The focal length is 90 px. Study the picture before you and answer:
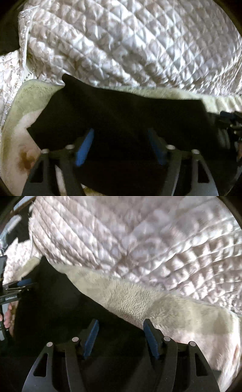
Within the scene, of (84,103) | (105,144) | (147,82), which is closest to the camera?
(105,144)

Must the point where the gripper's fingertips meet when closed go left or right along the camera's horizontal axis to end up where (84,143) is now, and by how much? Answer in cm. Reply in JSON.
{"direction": "left", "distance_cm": 3.3}

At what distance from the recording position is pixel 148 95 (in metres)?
0.166

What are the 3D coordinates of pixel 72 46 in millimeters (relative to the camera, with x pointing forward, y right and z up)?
(134, -90, 108)

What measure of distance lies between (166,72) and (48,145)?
0.829ft

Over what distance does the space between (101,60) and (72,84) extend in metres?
0.069

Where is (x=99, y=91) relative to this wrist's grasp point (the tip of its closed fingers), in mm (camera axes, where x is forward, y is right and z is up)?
(8, -29, 53)

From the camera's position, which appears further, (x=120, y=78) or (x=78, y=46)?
(x=120, y=78)

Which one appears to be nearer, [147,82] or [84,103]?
[84,103]

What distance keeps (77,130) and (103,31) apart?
6.41 inches

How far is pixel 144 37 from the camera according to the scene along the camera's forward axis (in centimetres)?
13.5

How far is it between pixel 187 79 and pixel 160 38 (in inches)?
5.11

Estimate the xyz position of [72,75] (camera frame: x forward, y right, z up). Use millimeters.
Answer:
(183, -106, 63)

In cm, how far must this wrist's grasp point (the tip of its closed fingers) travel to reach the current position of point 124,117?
2.7

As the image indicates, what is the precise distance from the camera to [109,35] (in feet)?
0.430

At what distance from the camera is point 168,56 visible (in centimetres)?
15.7

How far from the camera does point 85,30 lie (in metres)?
0.119

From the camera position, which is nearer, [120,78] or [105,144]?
[105,144]

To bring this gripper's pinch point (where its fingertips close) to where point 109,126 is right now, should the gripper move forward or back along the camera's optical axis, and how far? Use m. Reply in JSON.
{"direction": "back", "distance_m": 0.028}

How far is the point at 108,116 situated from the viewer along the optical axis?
0.357 feet

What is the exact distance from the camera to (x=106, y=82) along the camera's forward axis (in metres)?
0.191

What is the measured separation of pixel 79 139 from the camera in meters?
0.080

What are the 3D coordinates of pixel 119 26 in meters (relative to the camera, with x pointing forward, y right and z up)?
(0.121, 0.000, 0.137)

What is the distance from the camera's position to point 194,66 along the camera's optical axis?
0.165 meters

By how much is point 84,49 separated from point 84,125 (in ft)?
0.441

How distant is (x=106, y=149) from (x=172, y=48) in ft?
0.706

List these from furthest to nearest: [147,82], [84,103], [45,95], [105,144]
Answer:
[147,82]
[45,95]
[84,103]
[105,144]
